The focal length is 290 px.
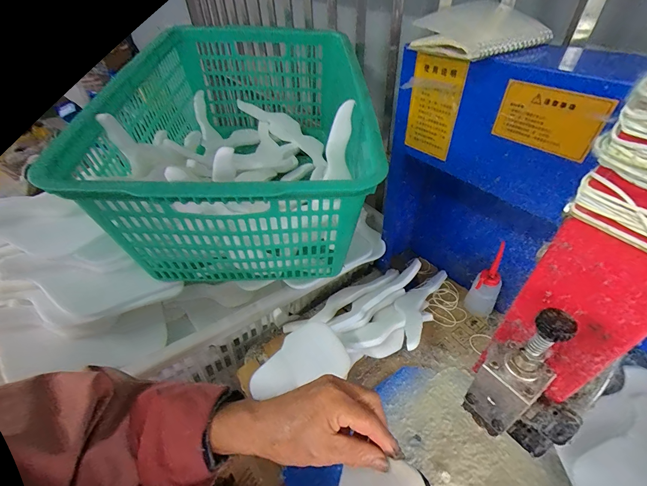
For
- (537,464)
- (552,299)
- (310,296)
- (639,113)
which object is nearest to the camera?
(639,113)

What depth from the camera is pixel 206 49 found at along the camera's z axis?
27.77 inches

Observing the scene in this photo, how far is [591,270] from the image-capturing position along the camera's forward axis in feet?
0.53

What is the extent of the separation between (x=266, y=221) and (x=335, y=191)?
0.10m

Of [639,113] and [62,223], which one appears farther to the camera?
[62,223]

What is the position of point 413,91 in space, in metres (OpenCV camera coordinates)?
(0.129, -0.218, 0.423)

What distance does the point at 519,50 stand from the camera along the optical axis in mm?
342

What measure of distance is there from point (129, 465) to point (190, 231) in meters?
0.25

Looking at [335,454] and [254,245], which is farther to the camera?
[254,245]

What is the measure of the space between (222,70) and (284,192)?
607 millimetres

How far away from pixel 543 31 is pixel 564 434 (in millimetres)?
429

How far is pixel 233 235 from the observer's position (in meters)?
0.40

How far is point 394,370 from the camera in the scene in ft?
1.74

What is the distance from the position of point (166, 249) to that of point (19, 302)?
0.23 meters

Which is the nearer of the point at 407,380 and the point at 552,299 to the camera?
the point at 552,299

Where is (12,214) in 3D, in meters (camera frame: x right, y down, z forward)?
(-0.479, -0.045, 0.454)

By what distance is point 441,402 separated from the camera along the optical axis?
1.562ft

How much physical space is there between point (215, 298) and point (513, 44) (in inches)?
23.69

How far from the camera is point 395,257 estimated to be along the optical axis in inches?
28.34

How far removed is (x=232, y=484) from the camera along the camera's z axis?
1.534ft

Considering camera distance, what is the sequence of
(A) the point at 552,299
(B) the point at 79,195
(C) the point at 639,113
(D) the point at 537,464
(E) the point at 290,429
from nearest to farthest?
(C) the point at 639,113
(A) the point at 552,299
(E) the point at 290,429
(B) the point at 79,195
(D) the point at 537,464

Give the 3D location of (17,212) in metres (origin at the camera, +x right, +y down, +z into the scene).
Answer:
(-0.476, -0.048, 0.458)

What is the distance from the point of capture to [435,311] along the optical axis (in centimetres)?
60.8
